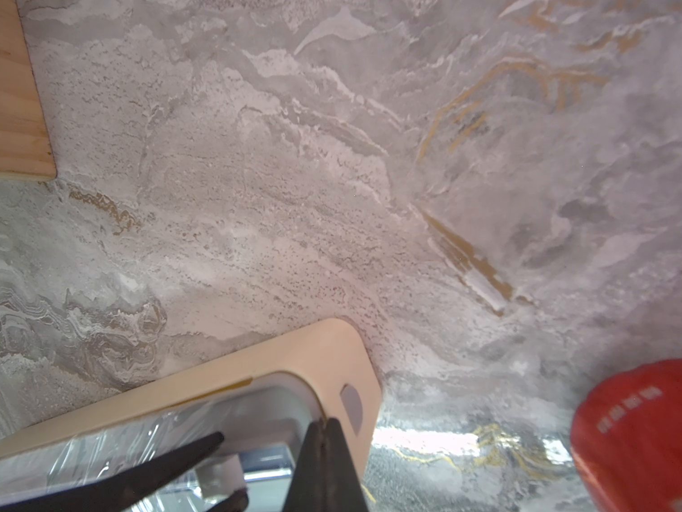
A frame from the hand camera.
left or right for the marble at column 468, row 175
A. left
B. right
B.
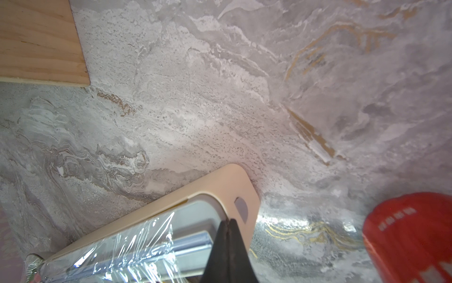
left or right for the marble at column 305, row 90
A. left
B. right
B.
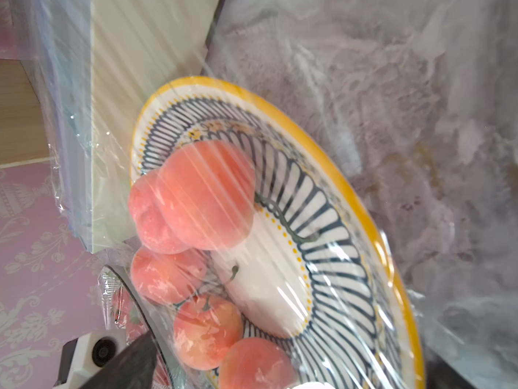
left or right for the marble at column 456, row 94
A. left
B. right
B.
